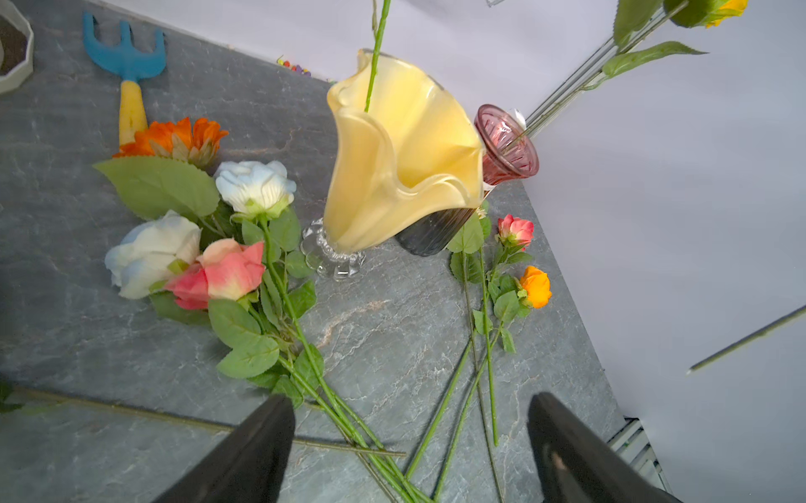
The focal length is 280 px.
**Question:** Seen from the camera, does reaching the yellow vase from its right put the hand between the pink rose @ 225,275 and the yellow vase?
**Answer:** No.

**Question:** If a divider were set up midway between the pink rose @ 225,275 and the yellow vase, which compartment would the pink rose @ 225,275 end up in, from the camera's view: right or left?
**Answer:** Left.

